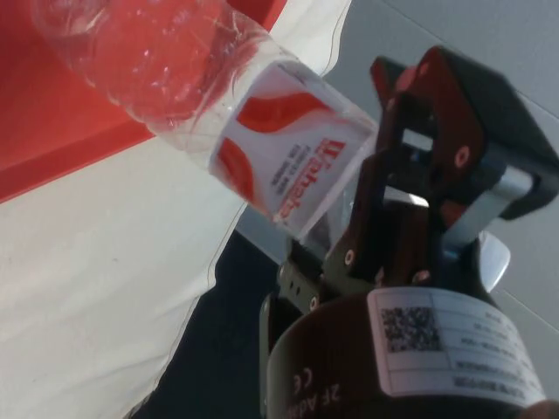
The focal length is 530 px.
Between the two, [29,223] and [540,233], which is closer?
[29,223]

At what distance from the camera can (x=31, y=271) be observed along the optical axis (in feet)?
1.300

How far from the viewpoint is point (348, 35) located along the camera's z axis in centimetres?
118.8

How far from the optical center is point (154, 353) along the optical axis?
0.897m

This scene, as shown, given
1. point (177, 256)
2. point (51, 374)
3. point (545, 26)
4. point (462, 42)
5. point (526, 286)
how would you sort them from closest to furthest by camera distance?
point (51, 374) < point (177, 256) < point (545, 26) < point (462, 42) < point (526, 286)

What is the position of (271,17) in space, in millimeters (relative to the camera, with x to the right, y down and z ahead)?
(-7, -144, 380)

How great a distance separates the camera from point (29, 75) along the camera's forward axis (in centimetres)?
26.6

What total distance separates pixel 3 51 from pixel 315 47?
384 mm

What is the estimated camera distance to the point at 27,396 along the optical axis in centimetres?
55.0

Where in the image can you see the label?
(288,157)

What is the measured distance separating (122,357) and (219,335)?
49.3 centimetres

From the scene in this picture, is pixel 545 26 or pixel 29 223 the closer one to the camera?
pixel 29 223

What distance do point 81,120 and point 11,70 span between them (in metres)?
0.069

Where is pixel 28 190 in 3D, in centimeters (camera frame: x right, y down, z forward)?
(-14.1, -1.6, 29.9)

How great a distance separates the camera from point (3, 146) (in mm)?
283

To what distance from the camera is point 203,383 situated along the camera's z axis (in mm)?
1184

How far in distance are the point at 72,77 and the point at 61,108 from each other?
20mm

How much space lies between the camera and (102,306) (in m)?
0.562
